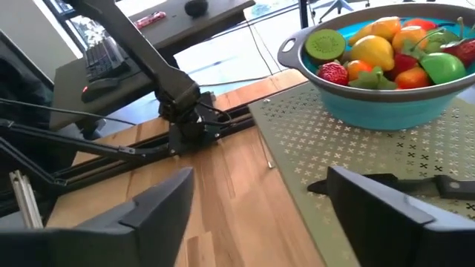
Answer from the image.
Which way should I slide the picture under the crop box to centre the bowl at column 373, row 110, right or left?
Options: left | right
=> left
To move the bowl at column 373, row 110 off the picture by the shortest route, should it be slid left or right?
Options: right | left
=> right
